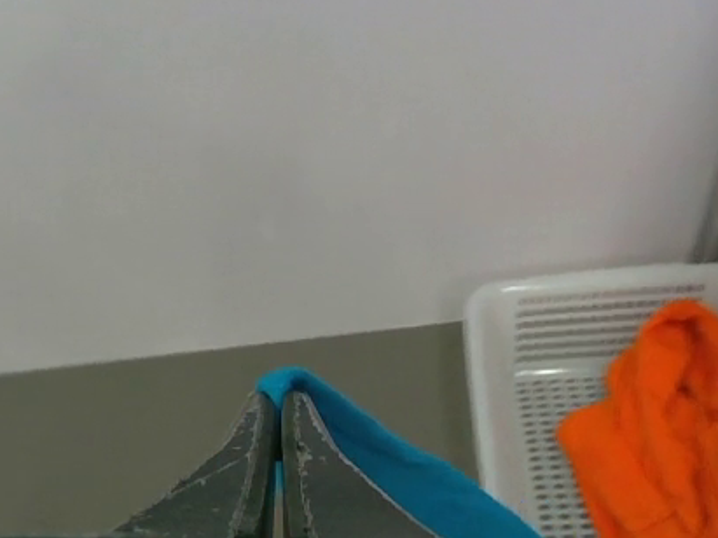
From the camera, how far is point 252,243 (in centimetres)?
67.7

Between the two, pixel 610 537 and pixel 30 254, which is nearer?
pixel 610 537

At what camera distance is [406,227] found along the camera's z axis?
2.213ft

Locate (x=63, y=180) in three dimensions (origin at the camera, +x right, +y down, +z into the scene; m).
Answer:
(-0.270, -0.081, 0.609)

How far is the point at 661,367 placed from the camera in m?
0.616

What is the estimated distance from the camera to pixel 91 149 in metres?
0.587

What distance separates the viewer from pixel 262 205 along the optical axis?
25.36 inches

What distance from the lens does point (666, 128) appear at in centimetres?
61.2

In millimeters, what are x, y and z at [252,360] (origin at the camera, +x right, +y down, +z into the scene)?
(-121, 104, 763)

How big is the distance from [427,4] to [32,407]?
59.9 centimetres

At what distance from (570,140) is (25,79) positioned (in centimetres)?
45.9

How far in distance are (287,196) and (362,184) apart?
7.0 centimetres

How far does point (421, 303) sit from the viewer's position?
2.459 ft

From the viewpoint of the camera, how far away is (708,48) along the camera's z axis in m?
0.562

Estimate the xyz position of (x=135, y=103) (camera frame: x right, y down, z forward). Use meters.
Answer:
(-0.186, -0.137, 0.561)

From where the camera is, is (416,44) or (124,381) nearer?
(416,44)

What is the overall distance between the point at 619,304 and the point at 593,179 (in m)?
0.121

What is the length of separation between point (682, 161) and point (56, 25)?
21.18 inches

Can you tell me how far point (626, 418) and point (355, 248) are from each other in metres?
0.292

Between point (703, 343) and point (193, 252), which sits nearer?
point (703, 343)

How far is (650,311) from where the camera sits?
670mm

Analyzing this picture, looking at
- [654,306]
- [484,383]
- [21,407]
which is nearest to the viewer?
[484,383]

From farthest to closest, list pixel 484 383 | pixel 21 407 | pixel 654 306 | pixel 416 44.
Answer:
pixel 21 407
pixel 654 306
pixel 484 383
pixel 416 44
